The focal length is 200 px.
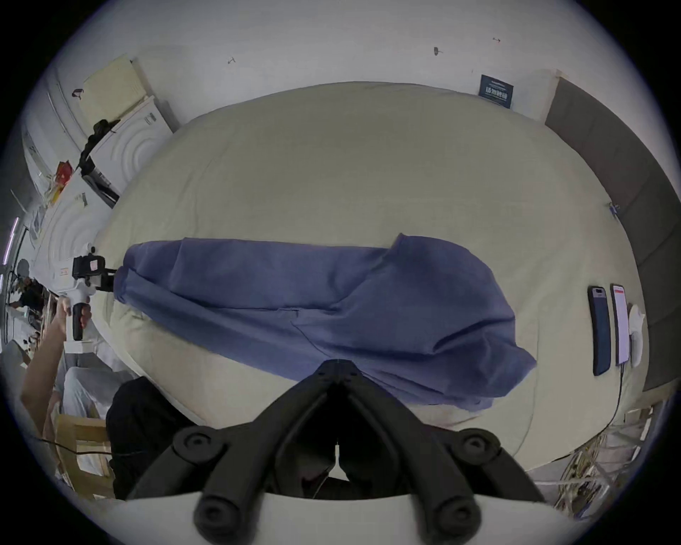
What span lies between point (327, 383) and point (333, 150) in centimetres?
37.3

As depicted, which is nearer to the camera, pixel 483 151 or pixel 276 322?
pixel 276 322

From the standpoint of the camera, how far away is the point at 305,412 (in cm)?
6.2

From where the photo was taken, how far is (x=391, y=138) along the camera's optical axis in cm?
33.4

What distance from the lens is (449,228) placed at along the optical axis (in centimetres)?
23.3

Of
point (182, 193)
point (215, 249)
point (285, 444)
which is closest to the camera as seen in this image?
point (285, 444)

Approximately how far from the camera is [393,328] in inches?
7.55

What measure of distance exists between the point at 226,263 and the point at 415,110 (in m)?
0.577

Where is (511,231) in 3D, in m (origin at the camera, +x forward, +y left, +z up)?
(0.220, -0.248, 0.061)

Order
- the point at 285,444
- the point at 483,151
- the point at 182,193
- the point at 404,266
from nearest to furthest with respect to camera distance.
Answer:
the point at 285,444
the point at 404,266
the point at 483,151
the point at 182,193

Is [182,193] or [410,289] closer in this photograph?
[410,289]

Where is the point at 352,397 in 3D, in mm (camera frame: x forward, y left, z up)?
(73, -5, -51)

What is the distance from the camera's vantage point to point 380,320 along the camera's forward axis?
197 millimetres

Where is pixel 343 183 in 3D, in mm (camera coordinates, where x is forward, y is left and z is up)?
(285, -5, 134)

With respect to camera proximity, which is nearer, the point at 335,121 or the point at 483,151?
the point at 483,151

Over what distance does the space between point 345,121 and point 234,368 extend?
522 millimetres

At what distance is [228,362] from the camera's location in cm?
20.4

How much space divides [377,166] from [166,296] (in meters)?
0.404

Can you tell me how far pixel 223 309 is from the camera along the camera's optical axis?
23.1 centimetres

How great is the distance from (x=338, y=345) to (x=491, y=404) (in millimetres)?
182

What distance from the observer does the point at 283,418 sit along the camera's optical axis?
0.056 metres

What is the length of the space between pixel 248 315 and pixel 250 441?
200 millimetres

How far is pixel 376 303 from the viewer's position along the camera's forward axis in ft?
0.672
